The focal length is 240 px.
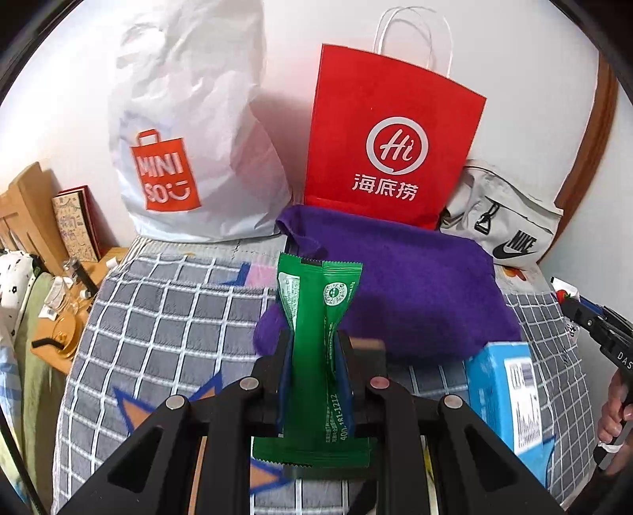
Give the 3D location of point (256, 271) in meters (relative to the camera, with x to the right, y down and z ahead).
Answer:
(-0.072, -0.005, 0.309)

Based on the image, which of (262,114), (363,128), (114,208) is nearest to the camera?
(363,128)

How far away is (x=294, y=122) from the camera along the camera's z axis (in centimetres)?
34.2

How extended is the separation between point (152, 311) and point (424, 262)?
15.49 inches

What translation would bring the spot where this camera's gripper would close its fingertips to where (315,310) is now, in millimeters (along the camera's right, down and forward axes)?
(2, -16, 0)

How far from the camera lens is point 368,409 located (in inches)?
2.66

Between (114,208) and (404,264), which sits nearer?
(404,264)

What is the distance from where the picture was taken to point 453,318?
0.297 m

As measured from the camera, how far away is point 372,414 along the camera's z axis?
2.59 inches

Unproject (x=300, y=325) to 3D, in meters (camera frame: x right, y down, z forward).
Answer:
(-0.006, 0.026, 0.122)

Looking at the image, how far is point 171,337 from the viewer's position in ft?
0.766

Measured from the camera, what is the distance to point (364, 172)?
30.7cm

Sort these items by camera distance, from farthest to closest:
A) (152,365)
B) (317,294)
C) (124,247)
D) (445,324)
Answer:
1. (124,247)
2. (445,324)
3. (152,365)
4. (317,294)

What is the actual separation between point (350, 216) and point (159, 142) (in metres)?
0.276

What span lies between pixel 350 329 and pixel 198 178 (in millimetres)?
234

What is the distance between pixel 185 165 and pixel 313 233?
20.1 centimetres

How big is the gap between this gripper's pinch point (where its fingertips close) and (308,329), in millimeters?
13

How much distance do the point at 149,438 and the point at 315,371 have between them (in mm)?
72

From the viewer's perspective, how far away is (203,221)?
0.275 meters

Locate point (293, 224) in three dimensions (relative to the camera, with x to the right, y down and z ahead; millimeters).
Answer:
(-26, -69, 323)

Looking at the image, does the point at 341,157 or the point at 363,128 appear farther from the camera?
the point at 341,157

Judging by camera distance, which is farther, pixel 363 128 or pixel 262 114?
pixel 262 114

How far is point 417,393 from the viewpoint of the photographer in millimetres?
227

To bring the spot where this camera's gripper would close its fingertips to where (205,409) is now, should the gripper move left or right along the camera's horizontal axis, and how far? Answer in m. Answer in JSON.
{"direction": "left", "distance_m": 0.036}

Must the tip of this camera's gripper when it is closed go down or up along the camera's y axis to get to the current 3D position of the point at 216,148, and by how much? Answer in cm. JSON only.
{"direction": "up", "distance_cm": 15.7}

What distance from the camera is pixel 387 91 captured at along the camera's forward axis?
0.217 meters

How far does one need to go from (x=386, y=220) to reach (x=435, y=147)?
0.458 feet
